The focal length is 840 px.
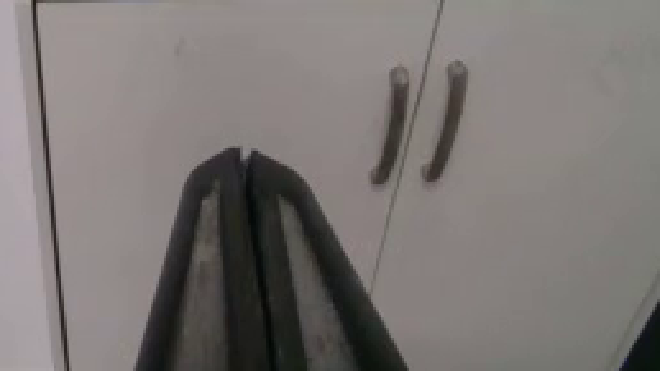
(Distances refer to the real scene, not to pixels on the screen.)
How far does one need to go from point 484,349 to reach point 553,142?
207mm

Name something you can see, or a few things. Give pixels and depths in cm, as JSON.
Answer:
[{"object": "white cabinet", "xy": [385, 154], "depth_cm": 54.8}]

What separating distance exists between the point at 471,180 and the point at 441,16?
0.429 feet

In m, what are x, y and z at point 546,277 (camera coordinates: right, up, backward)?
(0.158, -0.070, -0.671)

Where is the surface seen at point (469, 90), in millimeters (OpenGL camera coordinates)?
(82, 58, -543)

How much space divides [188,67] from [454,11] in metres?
0.16

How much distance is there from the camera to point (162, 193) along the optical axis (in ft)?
1.71

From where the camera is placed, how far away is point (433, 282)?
2.125 ft

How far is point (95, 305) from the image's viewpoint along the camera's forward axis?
569 millimetres

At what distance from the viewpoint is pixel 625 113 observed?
58.6cm

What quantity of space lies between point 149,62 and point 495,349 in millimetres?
399

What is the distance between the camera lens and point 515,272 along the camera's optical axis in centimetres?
65.9

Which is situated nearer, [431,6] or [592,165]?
[431,6]

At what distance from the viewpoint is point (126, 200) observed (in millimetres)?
517

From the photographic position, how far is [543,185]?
609 millimetres

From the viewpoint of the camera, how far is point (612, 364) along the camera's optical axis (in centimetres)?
75.7
